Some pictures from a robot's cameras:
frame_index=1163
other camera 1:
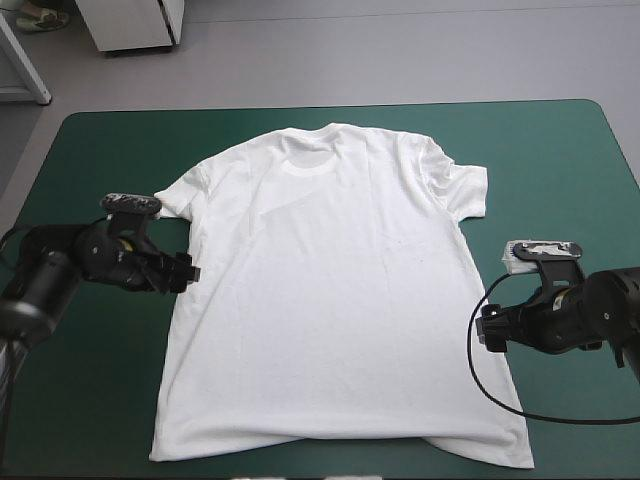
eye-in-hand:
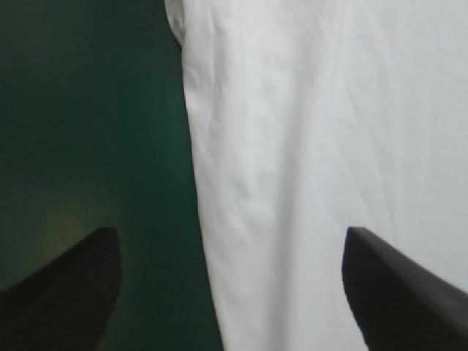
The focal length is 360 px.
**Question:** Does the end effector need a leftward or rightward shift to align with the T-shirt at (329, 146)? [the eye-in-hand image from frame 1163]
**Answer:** Right, no doubt.

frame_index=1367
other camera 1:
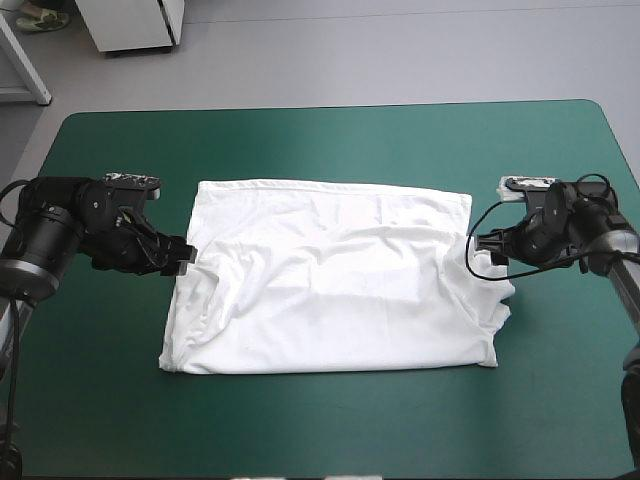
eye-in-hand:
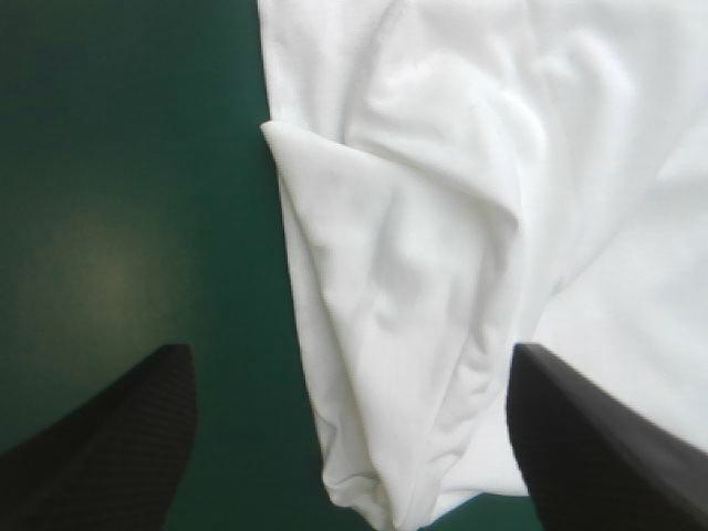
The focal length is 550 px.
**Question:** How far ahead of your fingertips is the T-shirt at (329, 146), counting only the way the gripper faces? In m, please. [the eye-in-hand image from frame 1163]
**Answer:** Something like 0.126 meters.

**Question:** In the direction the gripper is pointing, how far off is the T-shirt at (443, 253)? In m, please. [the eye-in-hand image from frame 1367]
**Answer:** The T-shirt at (443, 253) is 0.132 meters ahead.

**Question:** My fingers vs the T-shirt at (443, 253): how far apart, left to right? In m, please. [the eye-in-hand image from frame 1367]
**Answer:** My estimate is 0.042 meters to the right.

